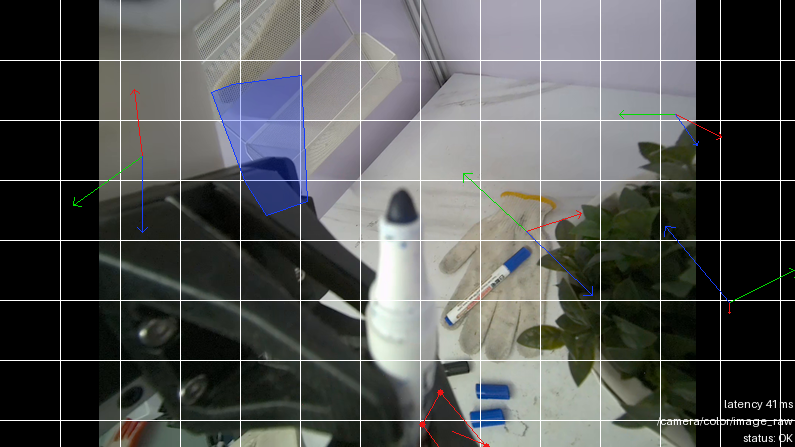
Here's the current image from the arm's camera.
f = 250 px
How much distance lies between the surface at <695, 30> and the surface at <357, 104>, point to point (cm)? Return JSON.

{"estimate_cm": 45.7}

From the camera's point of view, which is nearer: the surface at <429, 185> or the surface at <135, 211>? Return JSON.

{"estimate": "surface at <135, 211>"}

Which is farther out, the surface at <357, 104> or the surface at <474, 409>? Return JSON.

{"estimate": "surface at <357, 104>"}

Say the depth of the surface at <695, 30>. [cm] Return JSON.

{"estimate_cm": 27.8}

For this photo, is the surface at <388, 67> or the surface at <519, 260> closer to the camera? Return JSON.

{"estimate": "surface at <519, 260>"}

